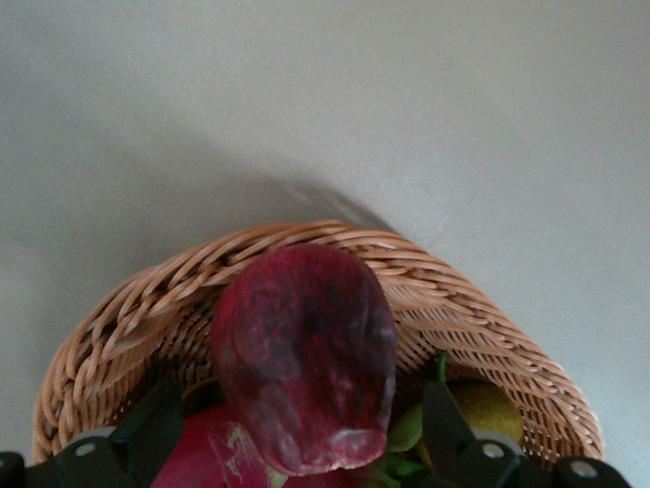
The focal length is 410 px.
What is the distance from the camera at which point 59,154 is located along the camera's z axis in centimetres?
20.3

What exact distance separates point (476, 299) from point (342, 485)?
4.29 inches

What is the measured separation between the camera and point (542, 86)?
23.6 cm

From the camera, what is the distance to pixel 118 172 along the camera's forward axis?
21.0 centimetres

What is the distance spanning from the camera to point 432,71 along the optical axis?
223 mm

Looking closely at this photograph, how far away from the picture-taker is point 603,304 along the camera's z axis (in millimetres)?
294

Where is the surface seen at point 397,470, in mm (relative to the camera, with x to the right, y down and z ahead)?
(46, 144, 257)

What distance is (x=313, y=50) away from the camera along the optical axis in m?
0.209

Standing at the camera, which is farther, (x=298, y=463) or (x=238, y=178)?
(x=238, y=178)

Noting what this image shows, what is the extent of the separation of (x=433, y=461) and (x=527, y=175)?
18.7cm

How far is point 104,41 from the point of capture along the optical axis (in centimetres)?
19.2

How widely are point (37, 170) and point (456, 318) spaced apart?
223mm

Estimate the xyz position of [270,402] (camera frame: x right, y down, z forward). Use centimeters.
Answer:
(-1.8, 5.2, 13.2)

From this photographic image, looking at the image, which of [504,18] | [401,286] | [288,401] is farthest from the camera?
[504,18]

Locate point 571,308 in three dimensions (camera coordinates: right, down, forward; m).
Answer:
(0.176, 0.046, 0.289)

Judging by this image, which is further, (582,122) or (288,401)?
(582,122)

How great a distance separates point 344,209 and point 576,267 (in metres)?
0.171

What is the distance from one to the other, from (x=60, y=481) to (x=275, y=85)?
0.183 m

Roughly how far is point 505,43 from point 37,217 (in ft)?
0.871

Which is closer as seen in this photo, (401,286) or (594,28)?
(401,286)

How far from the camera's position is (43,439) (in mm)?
175

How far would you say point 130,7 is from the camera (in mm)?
190

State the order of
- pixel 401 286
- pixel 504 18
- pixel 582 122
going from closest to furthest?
pixel 401 286, pixel 504 18, pixel 582 122
